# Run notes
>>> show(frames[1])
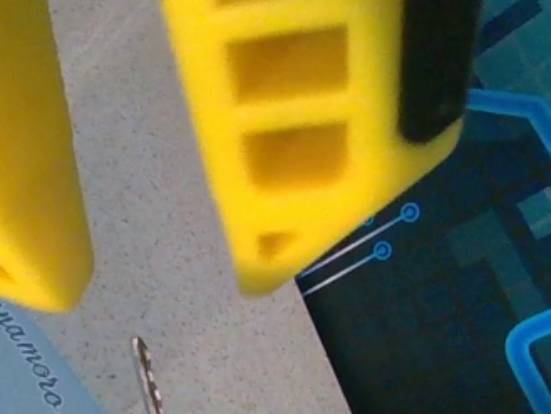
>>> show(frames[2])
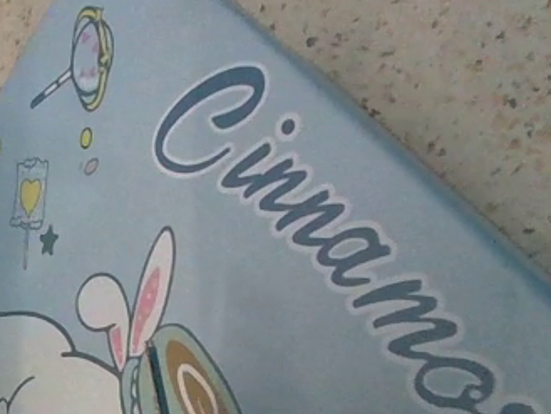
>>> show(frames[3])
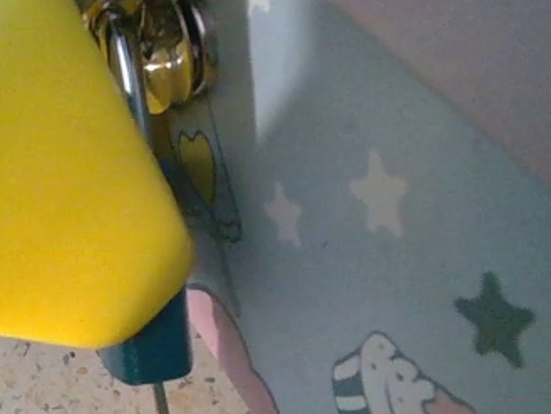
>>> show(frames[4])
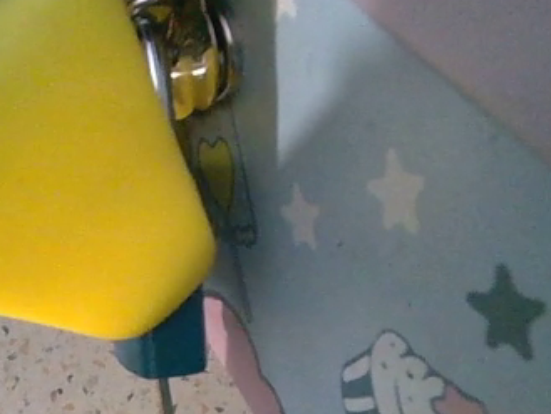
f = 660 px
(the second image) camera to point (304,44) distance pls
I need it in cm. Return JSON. {"value_cm": 19.6}
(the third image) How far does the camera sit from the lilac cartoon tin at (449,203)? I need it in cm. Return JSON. {"value_cm": 4.8}
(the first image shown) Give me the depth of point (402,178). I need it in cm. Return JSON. {"value_cm": 6.9}
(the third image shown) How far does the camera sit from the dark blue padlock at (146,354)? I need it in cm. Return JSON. {"value_cm": 6.9}
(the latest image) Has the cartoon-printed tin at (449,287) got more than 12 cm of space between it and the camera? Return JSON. {"value": false}
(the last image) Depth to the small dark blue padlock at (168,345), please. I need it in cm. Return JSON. {"value_cm": 7.4}
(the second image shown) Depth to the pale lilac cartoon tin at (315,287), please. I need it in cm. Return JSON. {"value_cm": 9.4}
